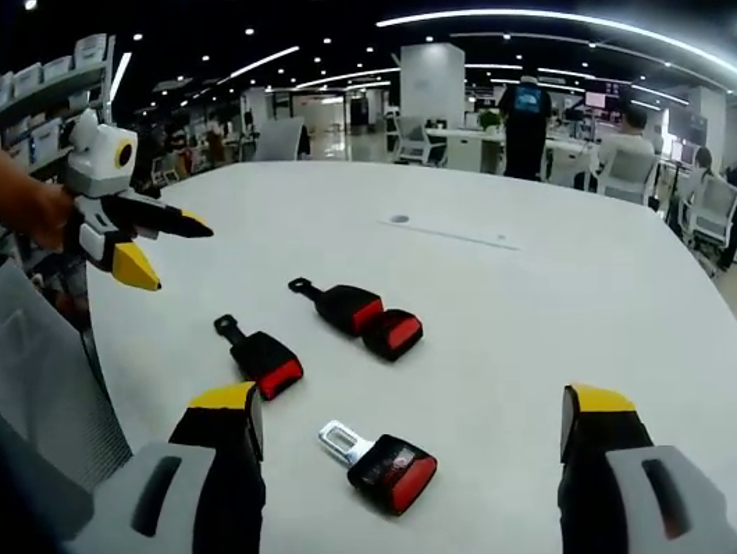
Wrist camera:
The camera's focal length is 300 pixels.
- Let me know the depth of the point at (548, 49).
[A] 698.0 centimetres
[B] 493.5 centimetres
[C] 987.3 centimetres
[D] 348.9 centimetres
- D
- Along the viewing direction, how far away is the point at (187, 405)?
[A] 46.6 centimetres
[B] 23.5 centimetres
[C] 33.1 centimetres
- B
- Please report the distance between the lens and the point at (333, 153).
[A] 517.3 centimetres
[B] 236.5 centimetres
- A
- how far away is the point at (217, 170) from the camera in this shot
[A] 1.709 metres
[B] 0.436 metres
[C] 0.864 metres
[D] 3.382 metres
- A
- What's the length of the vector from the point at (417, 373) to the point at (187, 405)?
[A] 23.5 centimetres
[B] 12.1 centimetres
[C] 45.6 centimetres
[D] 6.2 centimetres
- A
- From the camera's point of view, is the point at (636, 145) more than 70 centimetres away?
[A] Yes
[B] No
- A
